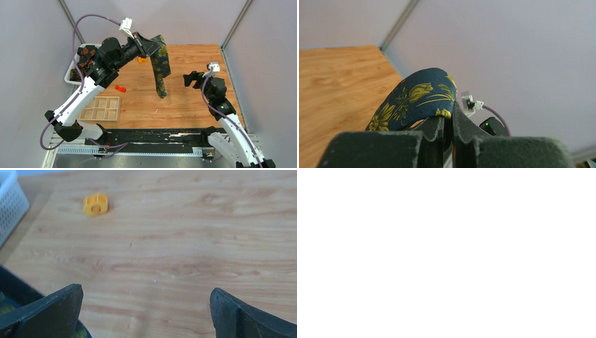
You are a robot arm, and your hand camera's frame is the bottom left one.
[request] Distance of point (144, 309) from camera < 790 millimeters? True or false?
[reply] true
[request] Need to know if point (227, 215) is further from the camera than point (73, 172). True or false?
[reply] false
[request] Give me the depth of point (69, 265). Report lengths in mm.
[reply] 528
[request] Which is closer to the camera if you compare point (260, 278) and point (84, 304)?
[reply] point (260, 278)
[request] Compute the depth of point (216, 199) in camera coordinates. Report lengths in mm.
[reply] 505
